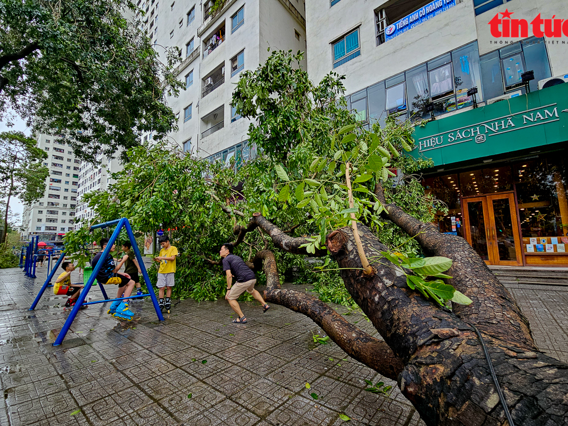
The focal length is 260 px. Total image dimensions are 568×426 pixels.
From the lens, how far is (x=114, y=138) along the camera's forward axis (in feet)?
41.2

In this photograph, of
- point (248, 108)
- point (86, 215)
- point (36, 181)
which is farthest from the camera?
point (86, 215)

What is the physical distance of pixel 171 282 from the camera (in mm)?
5983

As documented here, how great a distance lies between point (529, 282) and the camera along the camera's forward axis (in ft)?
24.7

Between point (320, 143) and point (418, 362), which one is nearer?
point (418, 362)

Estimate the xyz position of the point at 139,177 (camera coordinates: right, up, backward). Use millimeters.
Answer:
(-3588, 880, -6386)

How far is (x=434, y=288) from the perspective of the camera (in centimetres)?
138

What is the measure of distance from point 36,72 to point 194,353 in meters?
13.7

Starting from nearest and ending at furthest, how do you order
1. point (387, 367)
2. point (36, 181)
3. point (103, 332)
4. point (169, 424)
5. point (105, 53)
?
point (387, 367) < point (169, 424) < point (103, 332) < point (105, 53) < point (36, 181)

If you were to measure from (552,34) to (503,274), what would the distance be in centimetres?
801

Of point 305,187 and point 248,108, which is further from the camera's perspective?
point 248,108

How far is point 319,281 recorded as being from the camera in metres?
6.95

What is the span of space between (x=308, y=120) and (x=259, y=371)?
5653mm

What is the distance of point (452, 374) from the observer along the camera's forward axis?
114cm

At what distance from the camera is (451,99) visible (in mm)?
9964

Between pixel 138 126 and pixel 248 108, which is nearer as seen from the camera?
pixel 248 108

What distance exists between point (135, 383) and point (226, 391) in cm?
104

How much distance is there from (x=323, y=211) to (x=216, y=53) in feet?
79.0

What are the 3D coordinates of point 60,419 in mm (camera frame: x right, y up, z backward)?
(-1930, -1782, -2182)

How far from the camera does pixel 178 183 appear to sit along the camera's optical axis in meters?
6.23

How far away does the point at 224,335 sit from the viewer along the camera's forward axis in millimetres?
4123

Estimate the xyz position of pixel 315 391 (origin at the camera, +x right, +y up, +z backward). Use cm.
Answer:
(31, -178, -254)

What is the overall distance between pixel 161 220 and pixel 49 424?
13.6 feet
